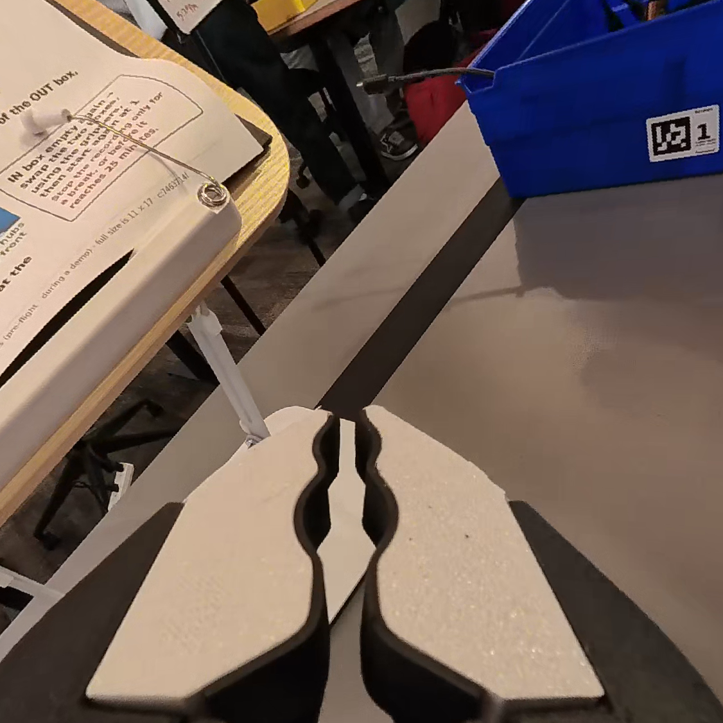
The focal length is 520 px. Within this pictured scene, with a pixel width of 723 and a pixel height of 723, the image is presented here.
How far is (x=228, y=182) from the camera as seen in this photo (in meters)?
0.26

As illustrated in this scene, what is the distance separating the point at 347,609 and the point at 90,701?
220mm

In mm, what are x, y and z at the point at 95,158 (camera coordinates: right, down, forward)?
(-112, -81, 233)

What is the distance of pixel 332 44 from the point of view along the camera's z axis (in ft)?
7.97

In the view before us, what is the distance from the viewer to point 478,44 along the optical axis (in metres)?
2.60

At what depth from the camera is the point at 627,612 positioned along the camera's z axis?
69 millimetres

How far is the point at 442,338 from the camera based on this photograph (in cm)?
38.9

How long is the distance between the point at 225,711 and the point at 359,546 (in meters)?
0.23

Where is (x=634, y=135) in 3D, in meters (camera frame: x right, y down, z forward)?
(0.180, -0.143, 0.385)

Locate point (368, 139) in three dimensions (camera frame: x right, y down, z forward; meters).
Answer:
(0.022, -0.947, 2.548)

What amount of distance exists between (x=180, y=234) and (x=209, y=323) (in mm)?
60

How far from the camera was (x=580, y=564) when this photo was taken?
0.08 m

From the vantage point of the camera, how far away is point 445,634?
0.213 feet

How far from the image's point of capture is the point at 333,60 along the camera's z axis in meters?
2.34

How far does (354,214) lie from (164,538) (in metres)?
2.58

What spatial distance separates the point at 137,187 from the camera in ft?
0.74

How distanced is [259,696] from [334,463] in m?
0.07

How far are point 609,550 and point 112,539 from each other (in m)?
0.36
